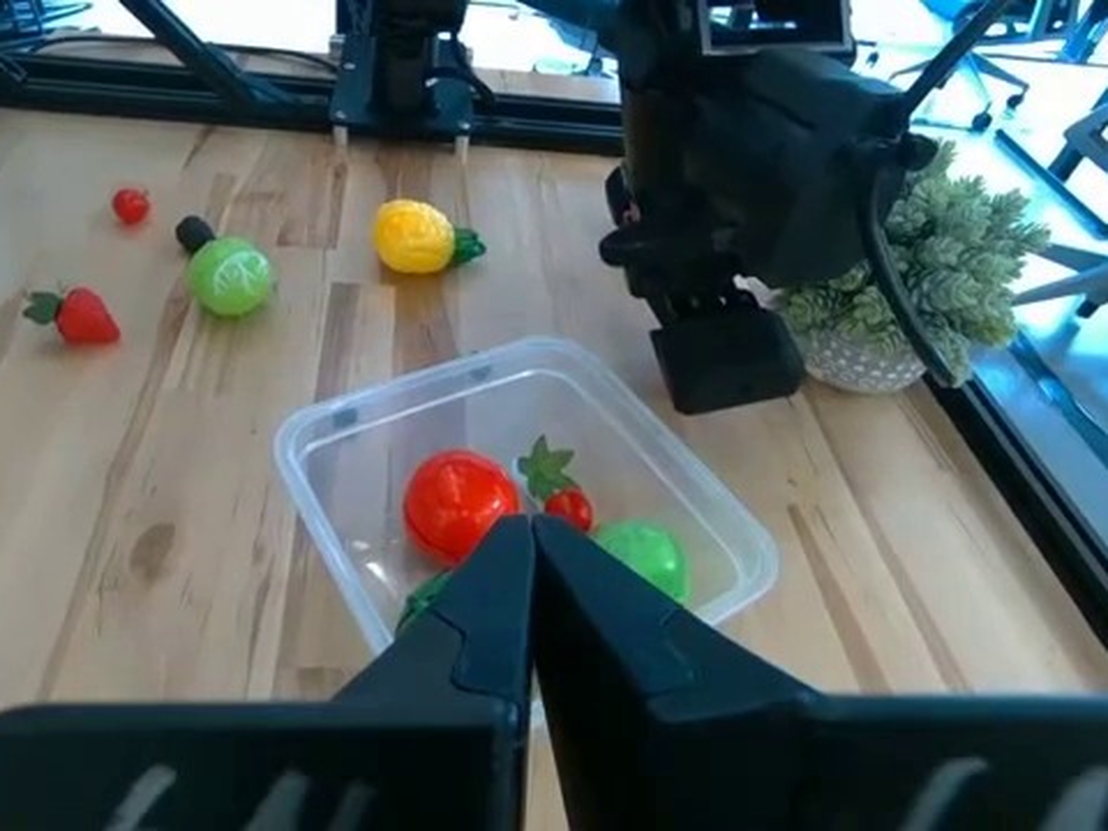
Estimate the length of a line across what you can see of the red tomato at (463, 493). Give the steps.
True size ~ 5.5 cm
Opposite edges: (414, 536), (499, 462)
Apparent size = sqrt((499 - 414)**2 + (536 - 462)**2) = 113 px
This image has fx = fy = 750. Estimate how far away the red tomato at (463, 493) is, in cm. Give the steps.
Distance from the camera = focal length * true size / apparent size = 750 * 5.5 / 113 = 36.5 cm
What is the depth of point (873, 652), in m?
0.366
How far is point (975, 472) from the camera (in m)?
0.464
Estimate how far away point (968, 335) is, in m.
0.428
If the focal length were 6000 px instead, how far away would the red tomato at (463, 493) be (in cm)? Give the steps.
Distance from the camera = focal length * true size / apparent size = 6000 * 5.5 / 113 = 292.0 cm
